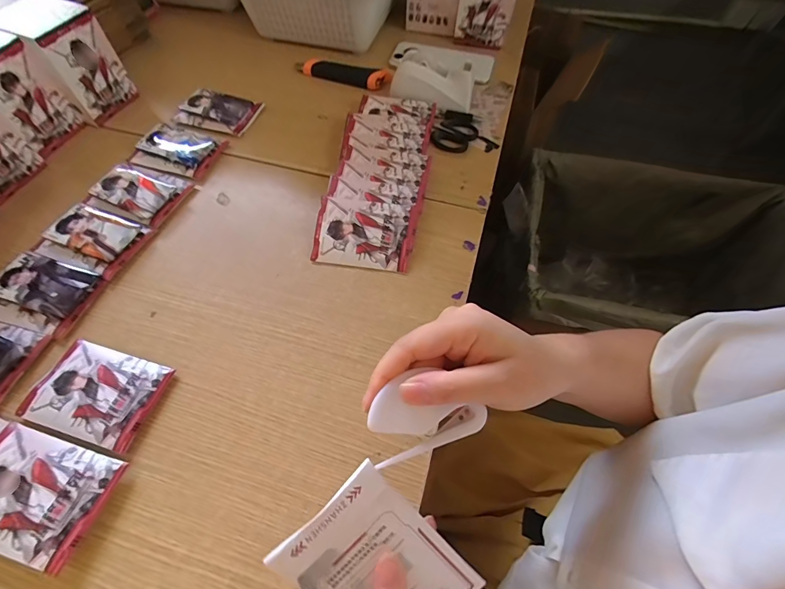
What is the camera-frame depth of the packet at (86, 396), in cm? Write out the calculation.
Opposite edges: (16, 415), (174, 371)
Real size parallel to the image plane ≈ 14.0 cm
Size in pixels = sqrt((174 - 16)^2 + (415 - 371)^2) = 164 px
Focal length ≈ 380 px
Depth = focal length * real size / size in pixels = 380 * 14.0 / 164 = 32.4 cm
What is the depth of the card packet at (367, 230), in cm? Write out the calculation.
Opposite edges: (315, 227), (412, 243)
Real size parallel to the image plane ≈ 10.5 cm
Size in pixels = sqrt((412 - 315)^2 + (243 - 227)^2) = 98 px
Depth = focal length * real size / size in pixels = 380 * 10.5 / 98 = 40.7 cm
